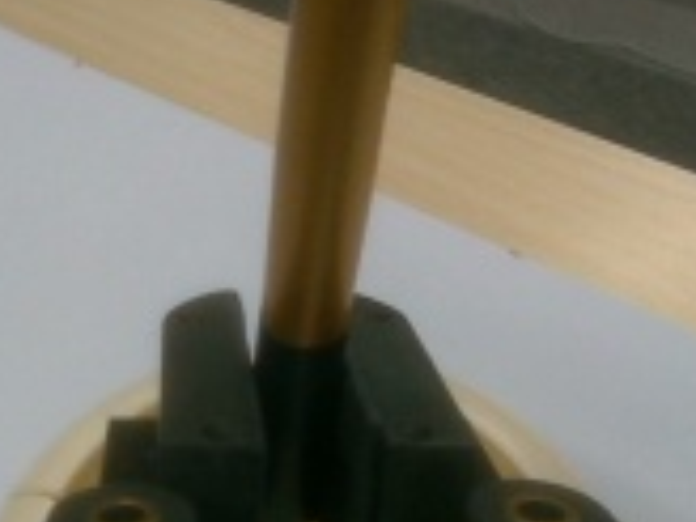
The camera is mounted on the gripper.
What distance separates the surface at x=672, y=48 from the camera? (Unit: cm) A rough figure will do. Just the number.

163

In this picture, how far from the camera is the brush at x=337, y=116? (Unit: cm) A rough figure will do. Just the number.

8

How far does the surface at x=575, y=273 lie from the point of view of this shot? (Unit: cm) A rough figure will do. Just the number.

34

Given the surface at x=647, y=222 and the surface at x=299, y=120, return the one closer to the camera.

surface at x=299, y=120

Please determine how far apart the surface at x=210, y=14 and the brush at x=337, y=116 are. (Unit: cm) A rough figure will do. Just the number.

40

